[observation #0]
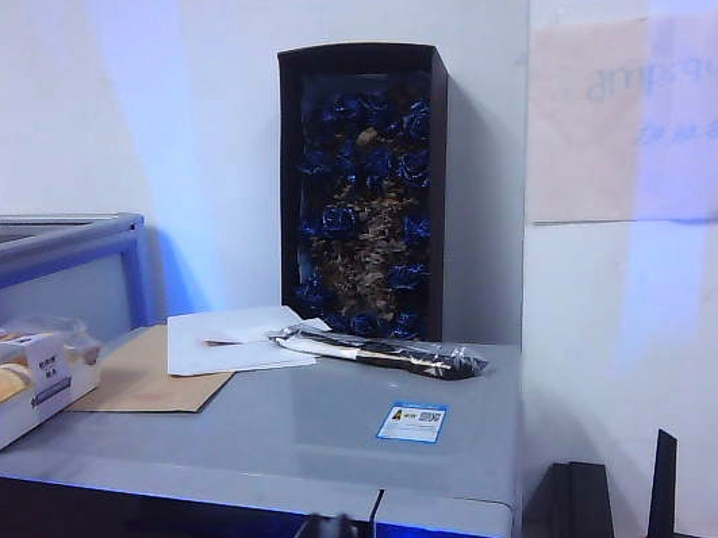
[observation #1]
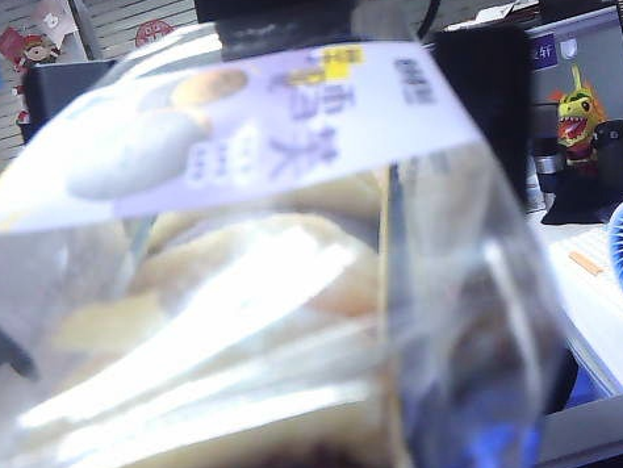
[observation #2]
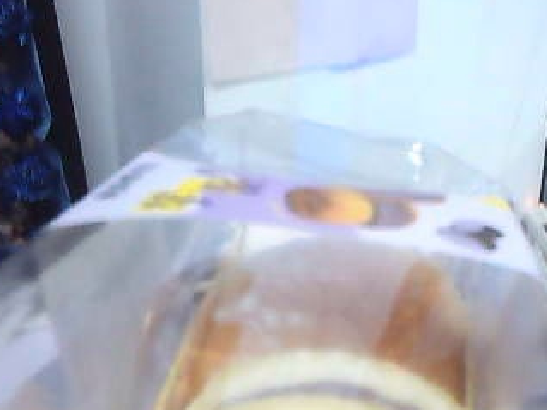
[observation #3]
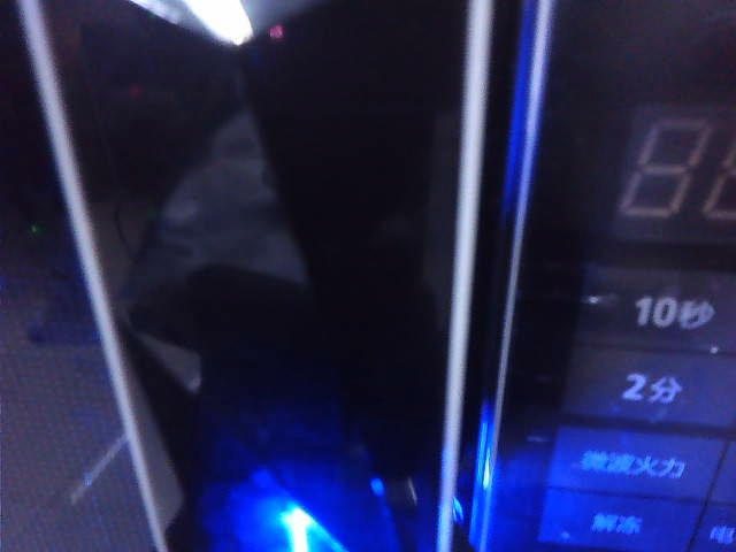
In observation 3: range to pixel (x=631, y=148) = 7 cm.
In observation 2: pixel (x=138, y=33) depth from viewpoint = 84 cm.
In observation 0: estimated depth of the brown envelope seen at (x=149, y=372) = 60 cm.
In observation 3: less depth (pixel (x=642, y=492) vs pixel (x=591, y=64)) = Pixel (x=591, y=64).
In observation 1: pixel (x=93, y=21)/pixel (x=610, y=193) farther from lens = Pixel (x=93, y=21).
